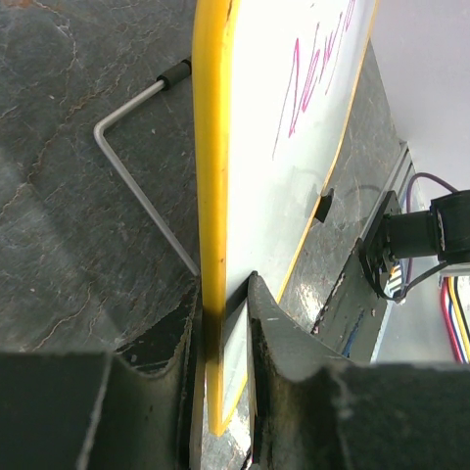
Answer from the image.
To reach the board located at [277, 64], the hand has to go right.
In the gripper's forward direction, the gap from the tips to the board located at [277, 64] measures 1.2 centimeters.
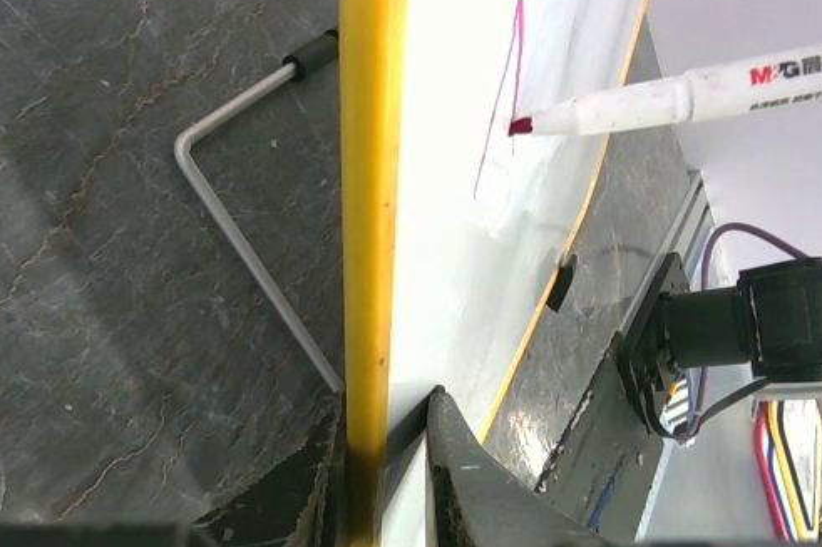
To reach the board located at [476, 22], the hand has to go right.
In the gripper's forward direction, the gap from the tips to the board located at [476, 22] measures 0.7 centimeters.
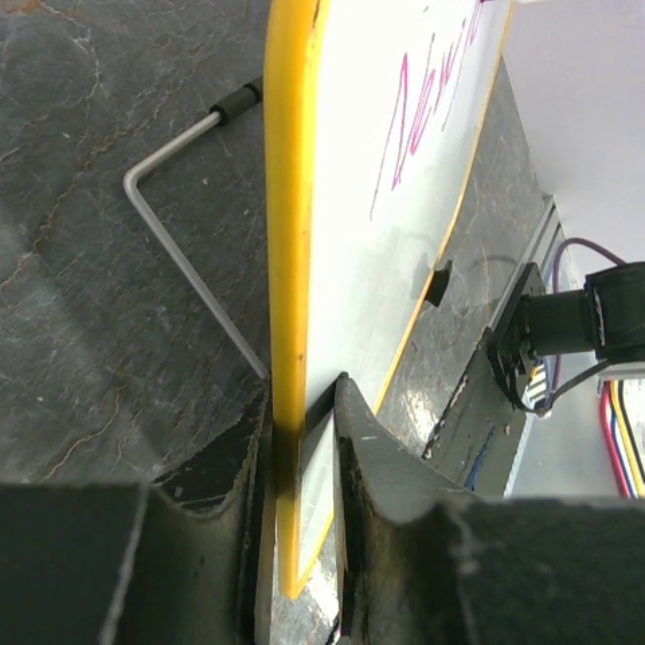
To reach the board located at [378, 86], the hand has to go right.
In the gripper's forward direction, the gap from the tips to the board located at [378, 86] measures 1.4 centimeters.
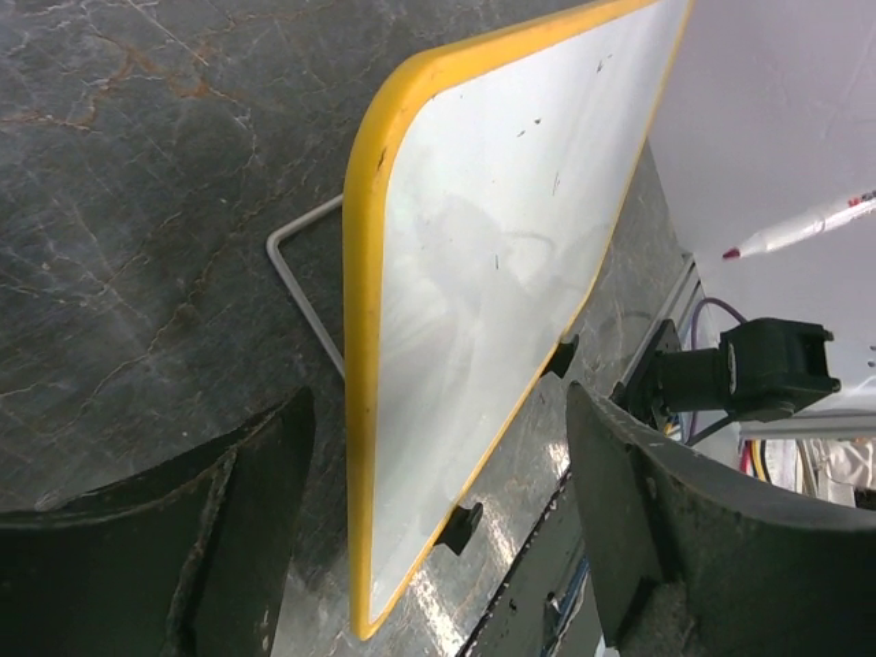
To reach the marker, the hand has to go right.
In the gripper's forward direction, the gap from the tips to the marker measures 6.7 centimeters.
